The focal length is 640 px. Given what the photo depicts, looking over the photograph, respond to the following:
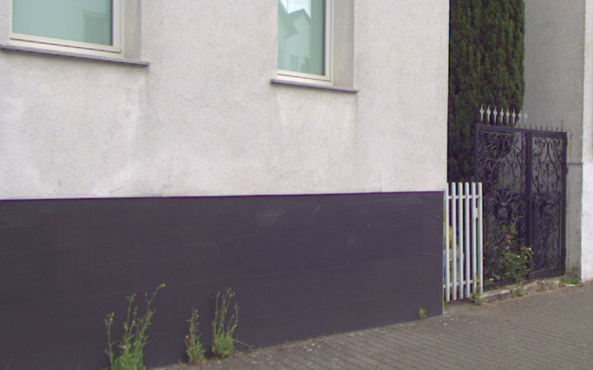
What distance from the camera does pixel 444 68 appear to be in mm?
6071

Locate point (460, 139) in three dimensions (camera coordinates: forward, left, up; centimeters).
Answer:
(739, -193, 51)

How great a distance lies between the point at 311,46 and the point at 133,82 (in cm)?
170

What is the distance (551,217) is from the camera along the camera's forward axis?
25.5 feet

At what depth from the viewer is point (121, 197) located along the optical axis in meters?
4.26

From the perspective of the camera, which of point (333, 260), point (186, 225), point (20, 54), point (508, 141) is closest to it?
point (20, 54)

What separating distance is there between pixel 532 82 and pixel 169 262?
5.94 meters

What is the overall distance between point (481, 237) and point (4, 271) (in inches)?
180

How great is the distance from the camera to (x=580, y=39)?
7798mm

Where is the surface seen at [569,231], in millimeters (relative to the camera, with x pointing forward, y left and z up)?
(7958, -3508, -569)

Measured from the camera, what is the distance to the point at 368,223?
216 inches

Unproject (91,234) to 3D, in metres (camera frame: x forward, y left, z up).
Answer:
(4.14, 1.25, -0.30)

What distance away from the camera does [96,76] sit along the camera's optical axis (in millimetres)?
4177

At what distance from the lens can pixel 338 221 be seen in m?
5.29

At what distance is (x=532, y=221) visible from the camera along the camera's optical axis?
24.8ft

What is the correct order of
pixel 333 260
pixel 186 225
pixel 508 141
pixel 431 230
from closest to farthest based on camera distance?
1. pixel 186 225
2. pixel 333 260
3. pixel 431 230
4. pixel 508 141

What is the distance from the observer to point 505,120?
290 inches

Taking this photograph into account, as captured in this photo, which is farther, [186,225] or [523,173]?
[523,173]

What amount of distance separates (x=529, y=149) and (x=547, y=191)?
74cm

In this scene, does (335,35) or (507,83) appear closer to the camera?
(335,35)

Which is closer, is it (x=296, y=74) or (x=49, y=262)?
(x=49, y=262)

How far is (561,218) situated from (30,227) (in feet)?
20.8

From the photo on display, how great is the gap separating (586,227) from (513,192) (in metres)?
1.39
